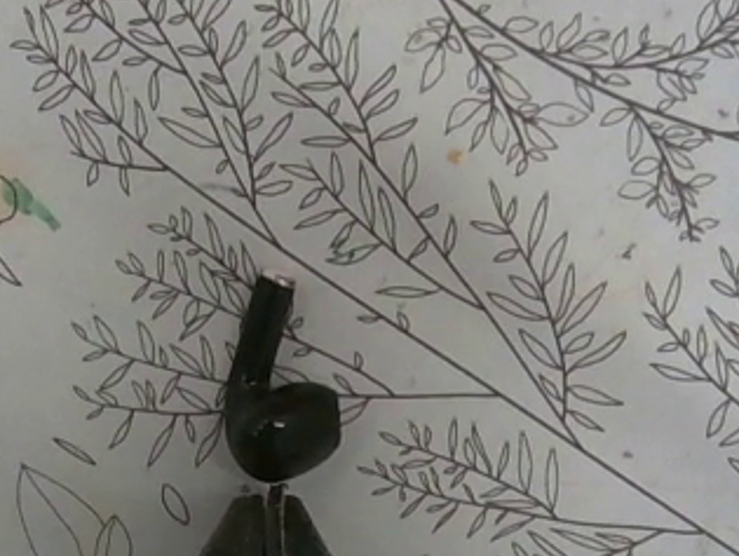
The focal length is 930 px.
From the look of it, the surface at column 285, row 296 is six inches from the camera.
Measured in 3D, the distance from the surface at column 604, row 449 to the surface at column 50, row 362 is four inches.
The z-distance from the camera to the surface at column 700, row 212 is six inches.
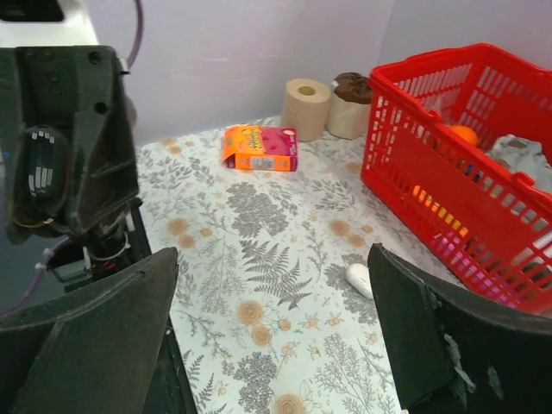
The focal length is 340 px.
From the look of it, the surface at column 525, row 114 is twenty-five inches from the camera.
Measured in 3D, the distance from the surface at column 21, row 16 to the surface at column 354, row 21 is thirty-two inches.
The z-distance from the camera to the surface at column 134, row 381 is four inches.
